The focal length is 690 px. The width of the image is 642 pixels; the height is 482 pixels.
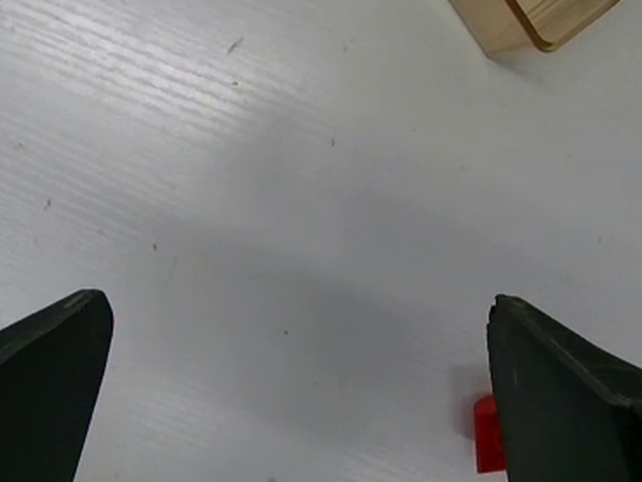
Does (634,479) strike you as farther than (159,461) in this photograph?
No

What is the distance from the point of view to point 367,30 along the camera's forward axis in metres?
0.310

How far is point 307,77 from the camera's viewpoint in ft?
1.019

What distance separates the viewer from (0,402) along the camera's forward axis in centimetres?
10.2

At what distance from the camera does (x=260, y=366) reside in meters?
0.329

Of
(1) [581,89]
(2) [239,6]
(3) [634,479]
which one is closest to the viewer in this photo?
(3) [634,479]

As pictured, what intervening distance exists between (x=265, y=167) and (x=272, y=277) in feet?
0.169

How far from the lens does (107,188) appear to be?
310mm

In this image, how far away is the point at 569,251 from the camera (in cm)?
33.5

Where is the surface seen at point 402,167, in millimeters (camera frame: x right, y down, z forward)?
(38, -34, 321)

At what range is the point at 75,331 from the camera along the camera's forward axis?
13.1 cm

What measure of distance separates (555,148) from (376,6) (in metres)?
0.108

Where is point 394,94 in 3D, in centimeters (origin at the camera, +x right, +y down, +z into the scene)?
(3.4, -6.8, 31.6)

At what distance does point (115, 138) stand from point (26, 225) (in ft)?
0.187

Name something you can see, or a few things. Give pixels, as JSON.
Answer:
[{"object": "red lego", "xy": [488, 434]}]

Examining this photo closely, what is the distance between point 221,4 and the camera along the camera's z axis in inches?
11.90

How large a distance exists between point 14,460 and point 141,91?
8.84 inches

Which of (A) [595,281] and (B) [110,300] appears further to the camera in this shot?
(A) [595,281]
